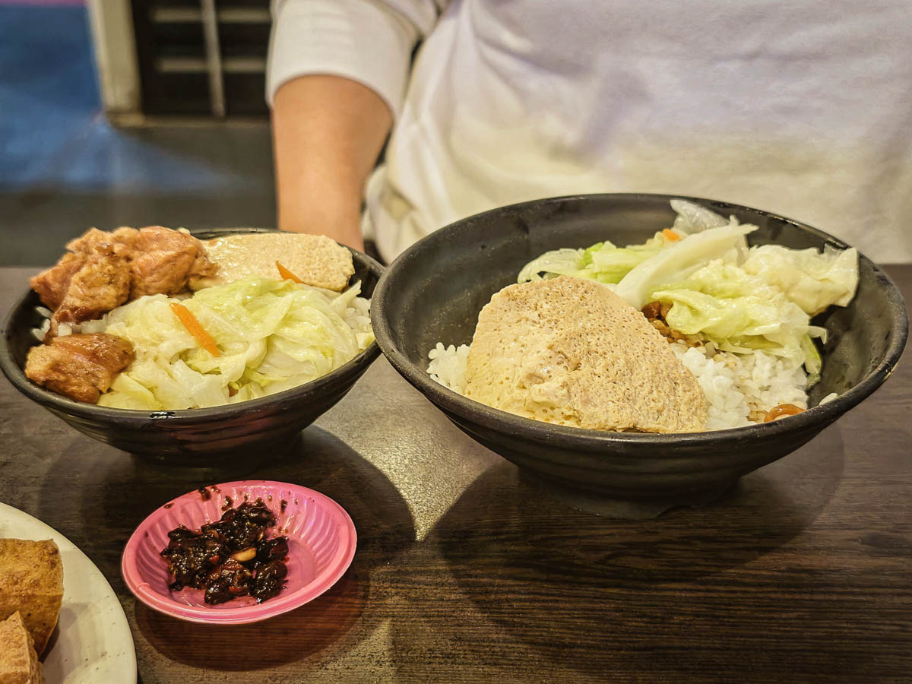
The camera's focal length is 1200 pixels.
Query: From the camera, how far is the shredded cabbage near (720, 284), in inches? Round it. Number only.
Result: 18
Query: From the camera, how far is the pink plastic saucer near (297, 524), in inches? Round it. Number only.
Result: 15
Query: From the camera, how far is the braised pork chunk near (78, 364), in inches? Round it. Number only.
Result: 16
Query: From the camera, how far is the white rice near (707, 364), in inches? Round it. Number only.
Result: 17
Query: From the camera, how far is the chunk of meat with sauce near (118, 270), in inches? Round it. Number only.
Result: 17
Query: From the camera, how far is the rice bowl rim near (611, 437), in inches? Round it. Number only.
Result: 14
